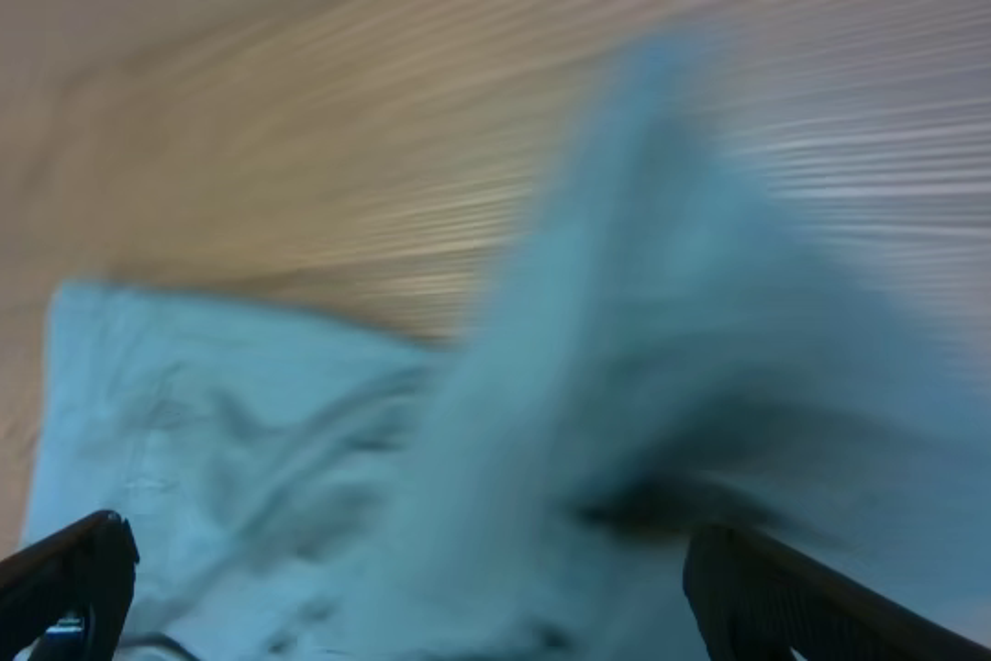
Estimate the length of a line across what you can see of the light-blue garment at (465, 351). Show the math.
Real size ≈ 45.2 cm
Endpoints: (48, 360), (931, 343)
Size in the image = sqrt((931 - 48)^2 + (360 - 343)^2) = 883 px
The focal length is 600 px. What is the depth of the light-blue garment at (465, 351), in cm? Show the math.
Distance = focal length * real size / size in the image = 600 * 45.2 / 883 = 30.7 cm
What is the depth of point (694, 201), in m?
0.25
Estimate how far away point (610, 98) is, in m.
0.27
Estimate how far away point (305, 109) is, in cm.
34.0
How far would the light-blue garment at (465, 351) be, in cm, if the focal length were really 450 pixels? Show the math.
Distance = focal length * real size / size in the image = 450 * 45.2 / 883 = 23.0 cm
